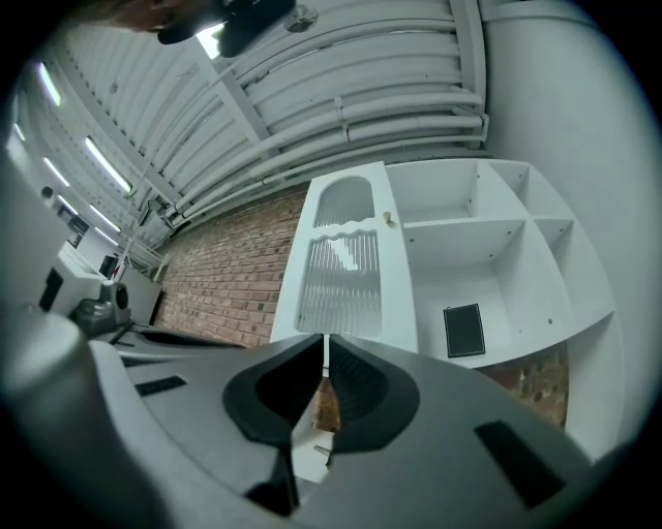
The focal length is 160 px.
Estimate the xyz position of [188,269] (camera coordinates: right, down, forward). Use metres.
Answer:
(-1.494, 0.093, 1.318)

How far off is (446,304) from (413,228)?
295 millimetres

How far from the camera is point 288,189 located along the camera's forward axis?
1.350 metres

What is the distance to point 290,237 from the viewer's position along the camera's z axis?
3.194 feet

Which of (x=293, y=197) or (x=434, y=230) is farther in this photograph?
(x=293, y=197)

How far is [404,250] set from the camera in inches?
12.33

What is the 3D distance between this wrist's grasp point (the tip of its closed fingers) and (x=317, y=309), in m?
0.228

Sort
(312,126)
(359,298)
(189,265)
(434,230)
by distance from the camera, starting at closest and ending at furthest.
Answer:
(359,298), (434,230), (312,126), (189,265)

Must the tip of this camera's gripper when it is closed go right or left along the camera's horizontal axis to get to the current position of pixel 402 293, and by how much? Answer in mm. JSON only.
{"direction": "right", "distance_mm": 142}

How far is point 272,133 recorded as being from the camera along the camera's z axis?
122.4 cm

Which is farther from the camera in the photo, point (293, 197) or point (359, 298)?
point (293, 197)

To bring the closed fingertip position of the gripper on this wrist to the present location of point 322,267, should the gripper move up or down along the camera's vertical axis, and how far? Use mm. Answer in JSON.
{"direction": "up", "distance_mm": 37}

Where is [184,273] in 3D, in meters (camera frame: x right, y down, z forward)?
(-1.561, 0.139, 1.316)

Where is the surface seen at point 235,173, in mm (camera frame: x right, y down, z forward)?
(-1110, -1025, 1526)

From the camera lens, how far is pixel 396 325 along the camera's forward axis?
0.817ft

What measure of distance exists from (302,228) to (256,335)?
1.952ft

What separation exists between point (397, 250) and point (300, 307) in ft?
0.809

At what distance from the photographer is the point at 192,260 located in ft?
4.495

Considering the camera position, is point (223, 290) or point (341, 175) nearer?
point (341, 175)

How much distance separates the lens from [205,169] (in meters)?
1.540

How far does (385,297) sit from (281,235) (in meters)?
0.885

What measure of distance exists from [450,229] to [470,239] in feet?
0.301

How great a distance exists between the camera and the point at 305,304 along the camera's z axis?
0.340 meters

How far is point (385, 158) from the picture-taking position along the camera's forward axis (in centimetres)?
107.6

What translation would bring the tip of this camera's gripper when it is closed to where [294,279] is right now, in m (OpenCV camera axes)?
(-0.081, -0.006, 0.270)

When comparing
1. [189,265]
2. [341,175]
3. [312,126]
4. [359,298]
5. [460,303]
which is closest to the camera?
[359,298]

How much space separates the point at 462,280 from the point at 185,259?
2415 mm
